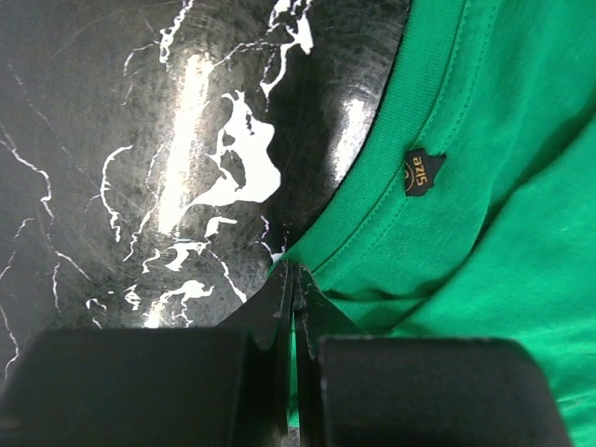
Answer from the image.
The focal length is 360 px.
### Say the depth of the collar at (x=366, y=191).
Around 134 mm.

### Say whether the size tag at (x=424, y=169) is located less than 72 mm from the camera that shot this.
No.

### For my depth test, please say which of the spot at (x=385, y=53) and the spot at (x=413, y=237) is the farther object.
The spot at (x=413, y=237).

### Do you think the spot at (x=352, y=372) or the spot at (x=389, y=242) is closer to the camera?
The spot at (x=352, y=372).

